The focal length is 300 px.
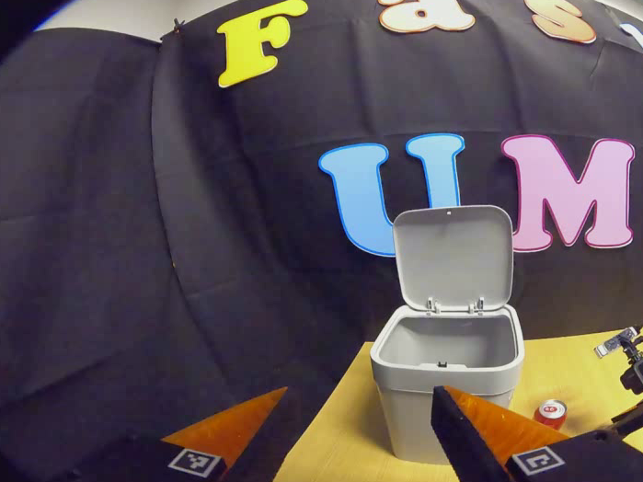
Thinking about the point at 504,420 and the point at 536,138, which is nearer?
the point at 504,420

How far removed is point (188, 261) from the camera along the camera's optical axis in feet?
2.431

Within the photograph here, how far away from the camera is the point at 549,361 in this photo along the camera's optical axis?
1.787 feet

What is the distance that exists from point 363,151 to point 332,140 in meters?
0.084

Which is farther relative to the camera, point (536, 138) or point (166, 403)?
point (166, 403)

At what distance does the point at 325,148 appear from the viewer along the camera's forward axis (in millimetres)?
686

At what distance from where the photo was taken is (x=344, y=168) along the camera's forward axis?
682 millimetres

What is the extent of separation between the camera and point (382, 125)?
2.060 ft

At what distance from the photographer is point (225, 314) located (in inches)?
31.25

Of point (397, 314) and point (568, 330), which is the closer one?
point (397, 314)

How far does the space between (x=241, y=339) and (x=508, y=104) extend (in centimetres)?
100.4

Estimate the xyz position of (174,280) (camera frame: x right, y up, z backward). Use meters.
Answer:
(-0.400, -0.108, -0.720)

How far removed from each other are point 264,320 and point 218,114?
0.709 m

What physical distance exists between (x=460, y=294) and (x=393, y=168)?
14.15 inches

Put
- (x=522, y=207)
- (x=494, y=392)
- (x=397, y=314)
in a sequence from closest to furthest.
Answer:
(x=494, y=392), (x=397, y=314), (x=522, y=207)

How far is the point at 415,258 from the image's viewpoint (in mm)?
480

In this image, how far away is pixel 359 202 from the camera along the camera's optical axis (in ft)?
2.283

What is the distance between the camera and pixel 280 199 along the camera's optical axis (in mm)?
777

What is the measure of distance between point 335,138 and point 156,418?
963 mm

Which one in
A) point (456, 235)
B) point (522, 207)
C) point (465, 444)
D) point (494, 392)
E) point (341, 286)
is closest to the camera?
point (465, 444)

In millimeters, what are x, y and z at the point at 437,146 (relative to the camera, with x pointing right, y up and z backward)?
(253, 249, -601)

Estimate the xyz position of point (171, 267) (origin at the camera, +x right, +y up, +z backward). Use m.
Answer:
(-0.405, -0.069, -0.718)

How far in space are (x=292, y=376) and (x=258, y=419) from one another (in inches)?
36.44
